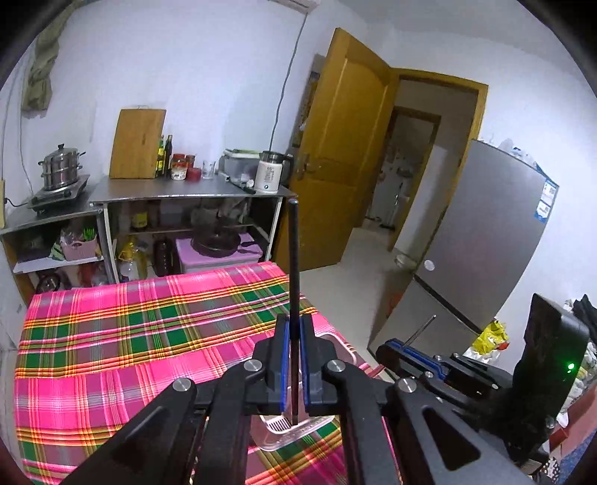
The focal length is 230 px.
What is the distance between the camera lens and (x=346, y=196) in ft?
5.95

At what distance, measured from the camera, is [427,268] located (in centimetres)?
101.1

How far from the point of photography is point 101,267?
931 mm

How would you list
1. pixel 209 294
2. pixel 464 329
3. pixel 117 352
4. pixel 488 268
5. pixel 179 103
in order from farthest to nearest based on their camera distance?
pixel 179 103
pixel 464 329
pixel 488 268
pixel 209 294
pixel 117 352

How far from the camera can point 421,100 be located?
2.12 meters

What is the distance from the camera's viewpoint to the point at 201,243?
51.44 inches

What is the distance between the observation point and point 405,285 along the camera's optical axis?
7.405ft

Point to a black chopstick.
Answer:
(293,261)

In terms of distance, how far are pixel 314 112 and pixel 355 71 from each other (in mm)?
493

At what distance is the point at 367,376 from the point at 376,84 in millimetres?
1934

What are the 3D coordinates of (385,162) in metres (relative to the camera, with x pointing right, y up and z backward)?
(1.414, 1.548, -3.171)

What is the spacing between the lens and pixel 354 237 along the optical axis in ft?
10.01

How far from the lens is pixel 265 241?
1.56 m

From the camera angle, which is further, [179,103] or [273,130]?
[273,130]

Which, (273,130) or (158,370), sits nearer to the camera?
(158,370)

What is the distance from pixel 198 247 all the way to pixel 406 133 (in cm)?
325.8

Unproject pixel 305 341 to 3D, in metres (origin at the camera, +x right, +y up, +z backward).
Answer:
(0.004, -0.035, -0.096)

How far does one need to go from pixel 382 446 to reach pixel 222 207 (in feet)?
5.17
